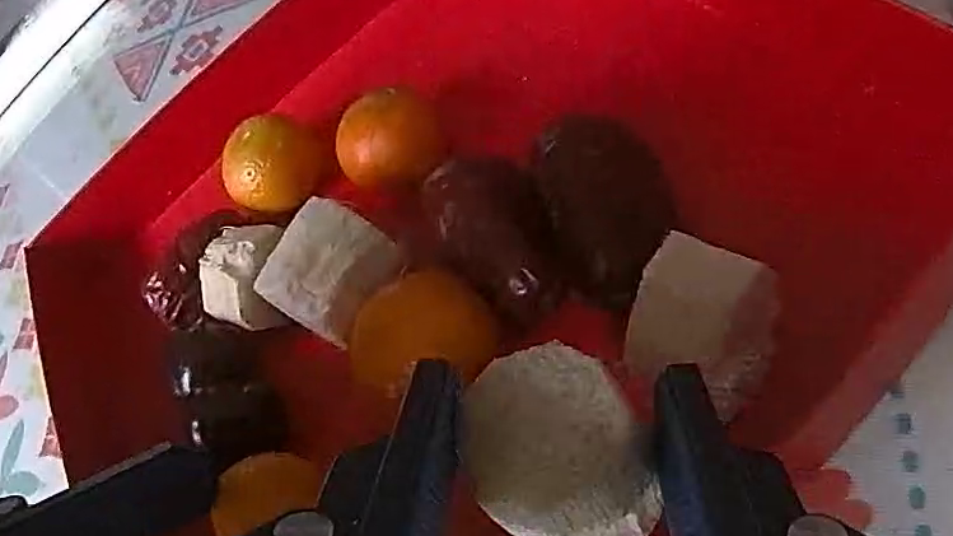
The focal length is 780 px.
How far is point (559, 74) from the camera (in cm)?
23.7
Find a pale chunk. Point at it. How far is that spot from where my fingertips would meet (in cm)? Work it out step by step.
Where the fingertips would meet: at (554, 396), depth ≈ 12.9 cm
Pale chunk: at (330, 259), depth ≈ 18.5 cm
Ahead = object depth − fingertip depth = 18.5 − 12.9 = 5.6 cm
Right of the fingertips ≈ -5.4 cm
Down from the fingertips ≈ -1.8 cm
Total distance = √(ahead² + right² + down²) = √(5.6² + (-5.4)² + (-1.8)²) = 8.0 cm
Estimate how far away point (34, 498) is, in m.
0.217
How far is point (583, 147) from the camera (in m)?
0.178
